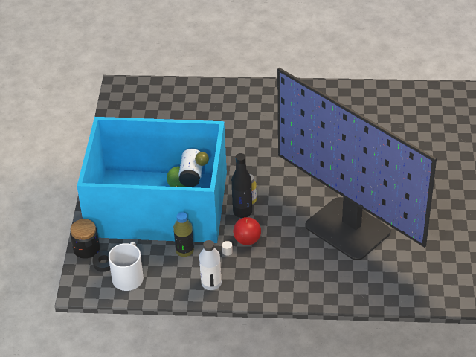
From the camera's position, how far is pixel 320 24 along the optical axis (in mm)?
5425

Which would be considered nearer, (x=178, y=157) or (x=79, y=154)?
(x=178, y=157)

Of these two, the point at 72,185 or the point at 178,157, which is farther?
the point at 72,185

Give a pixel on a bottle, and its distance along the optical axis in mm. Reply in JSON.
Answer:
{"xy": [242, 189], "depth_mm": 3623}

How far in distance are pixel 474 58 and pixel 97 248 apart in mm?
2280

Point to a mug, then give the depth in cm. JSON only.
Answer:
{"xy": [126, 266], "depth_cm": 344.9}

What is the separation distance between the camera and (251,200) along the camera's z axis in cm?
368.0

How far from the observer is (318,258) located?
11.767 feet

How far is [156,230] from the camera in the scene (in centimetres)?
362.6

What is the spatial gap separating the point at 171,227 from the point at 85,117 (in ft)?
5.04

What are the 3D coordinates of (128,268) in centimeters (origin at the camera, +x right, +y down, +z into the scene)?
(-31.2, 25.7, 345.5)

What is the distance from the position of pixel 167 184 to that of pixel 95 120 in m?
0.31

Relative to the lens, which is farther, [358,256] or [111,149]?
[111,149]

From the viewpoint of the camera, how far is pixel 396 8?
549.4cm

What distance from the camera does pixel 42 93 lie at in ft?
16.89

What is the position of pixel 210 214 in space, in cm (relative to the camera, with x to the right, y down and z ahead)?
(-8.2, 10.6, 355.5)

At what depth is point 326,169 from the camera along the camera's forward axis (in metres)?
3.57

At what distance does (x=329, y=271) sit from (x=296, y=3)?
2261 mm

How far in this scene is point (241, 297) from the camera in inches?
137.36
